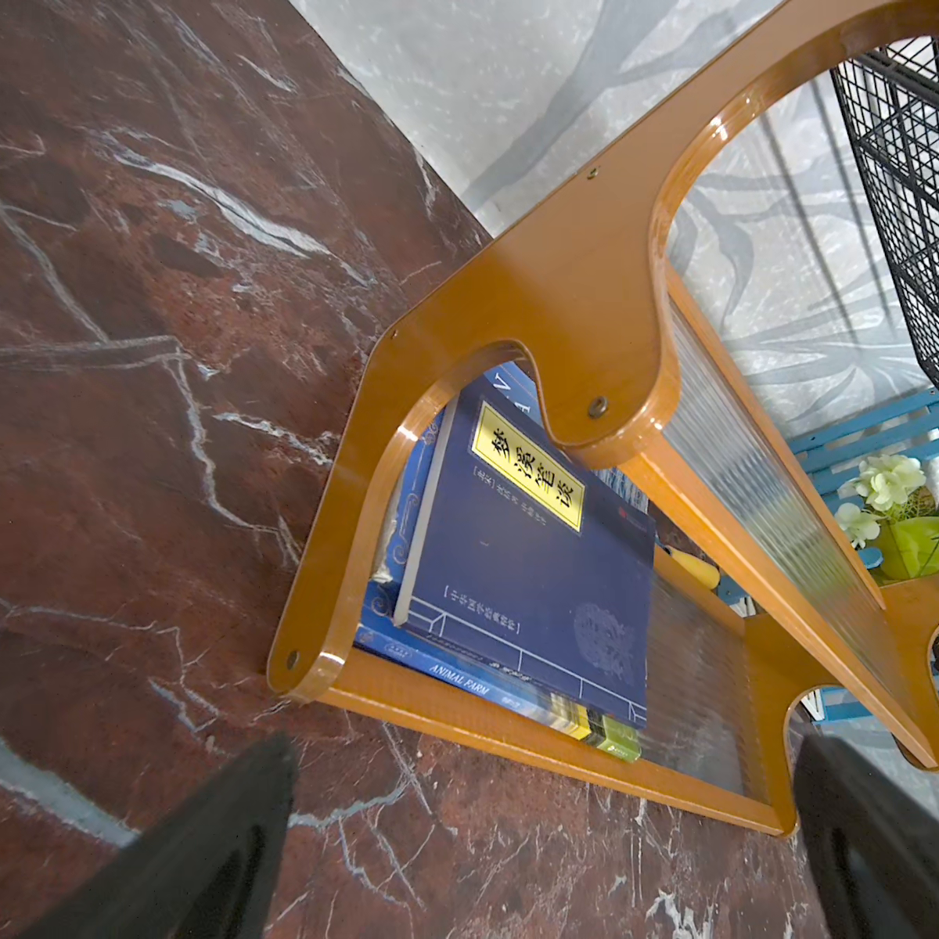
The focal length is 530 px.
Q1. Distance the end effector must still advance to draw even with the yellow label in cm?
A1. 19.4 centimeters ahead.

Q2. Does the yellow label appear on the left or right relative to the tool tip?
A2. My answer: left.

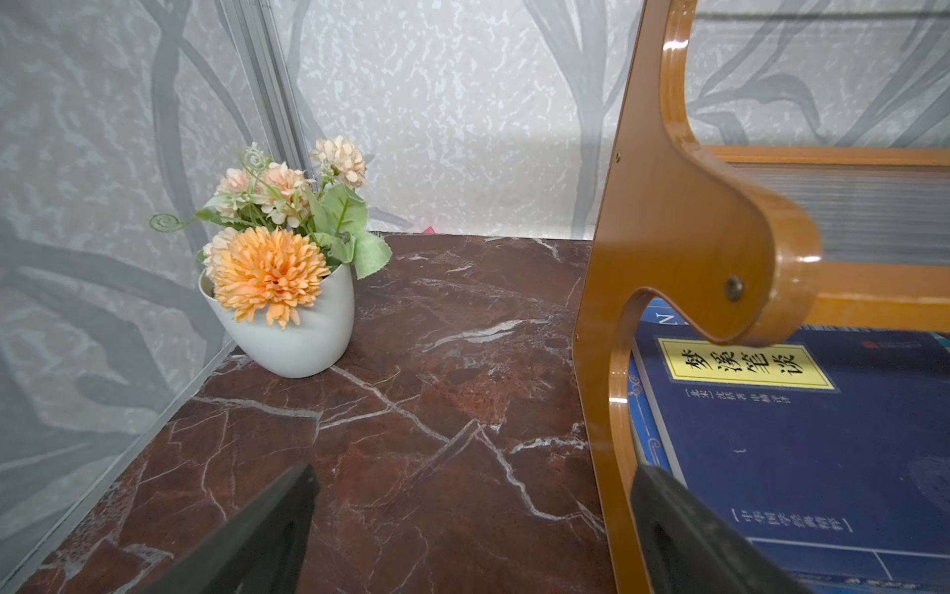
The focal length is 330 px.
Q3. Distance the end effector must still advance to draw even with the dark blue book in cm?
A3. 6.4 centimeters ahead.

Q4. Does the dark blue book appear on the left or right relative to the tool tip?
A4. My answer: right.

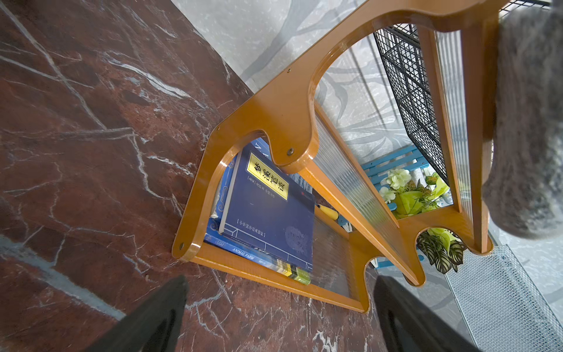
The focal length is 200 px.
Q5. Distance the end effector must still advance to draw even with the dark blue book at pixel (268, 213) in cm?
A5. 16.4 centimeters ahead.

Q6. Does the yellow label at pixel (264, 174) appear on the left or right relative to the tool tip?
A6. My answer: left.

